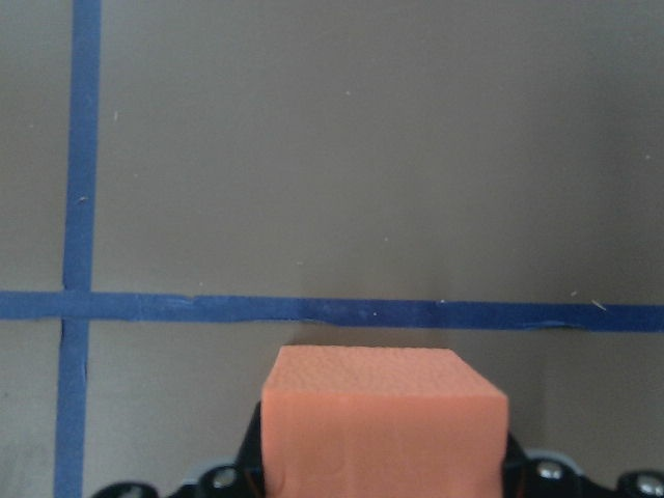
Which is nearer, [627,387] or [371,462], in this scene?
[371,462]

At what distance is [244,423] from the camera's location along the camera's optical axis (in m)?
0.170

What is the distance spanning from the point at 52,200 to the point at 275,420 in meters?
0.119

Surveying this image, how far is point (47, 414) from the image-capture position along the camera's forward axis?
0.169 meters

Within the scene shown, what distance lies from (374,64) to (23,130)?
0.128 meters

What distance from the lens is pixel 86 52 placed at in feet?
0.568

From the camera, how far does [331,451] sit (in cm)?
11.2

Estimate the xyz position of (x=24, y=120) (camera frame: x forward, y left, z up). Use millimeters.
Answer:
(172, 111, 46)

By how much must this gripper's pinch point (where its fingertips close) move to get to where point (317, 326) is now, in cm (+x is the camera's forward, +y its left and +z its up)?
(1.2, 1.8, 3.0)

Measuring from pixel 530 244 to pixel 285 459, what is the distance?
11.5cm

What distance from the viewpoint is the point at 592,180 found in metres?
0.176

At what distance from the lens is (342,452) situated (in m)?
0.112

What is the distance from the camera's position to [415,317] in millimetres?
173

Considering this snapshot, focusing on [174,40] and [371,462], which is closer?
[371,462]

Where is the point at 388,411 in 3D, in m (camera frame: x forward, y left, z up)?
(0.112, -0.013, -0.038)

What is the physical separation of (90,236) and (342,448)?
11.8cm

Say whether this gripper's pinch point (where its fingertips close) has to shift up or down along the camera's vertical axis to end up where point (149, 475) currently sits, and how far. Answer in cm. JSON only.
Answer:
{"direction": "down", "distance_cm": 2.2}

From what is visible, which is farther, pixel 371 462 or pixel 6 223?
pixel 6 223

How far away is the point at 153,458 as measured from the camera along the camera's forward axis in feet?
0.555

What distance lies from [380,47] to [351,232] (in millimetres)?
69

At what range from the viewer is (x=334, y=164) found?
0.174 m

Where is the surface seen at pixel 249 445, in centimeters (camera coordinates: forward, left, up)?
(12.2, 2.1, -5.0)

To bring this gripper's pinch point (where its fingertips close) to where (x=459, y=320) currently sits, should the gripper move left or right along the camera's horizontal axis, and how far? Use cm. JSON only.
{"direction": "right", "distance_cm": 3.3}

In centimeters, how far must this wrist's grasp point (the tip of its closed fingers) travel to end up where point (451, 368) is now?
3.7

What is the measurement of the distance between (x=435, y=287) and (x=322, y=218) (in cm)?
4.8
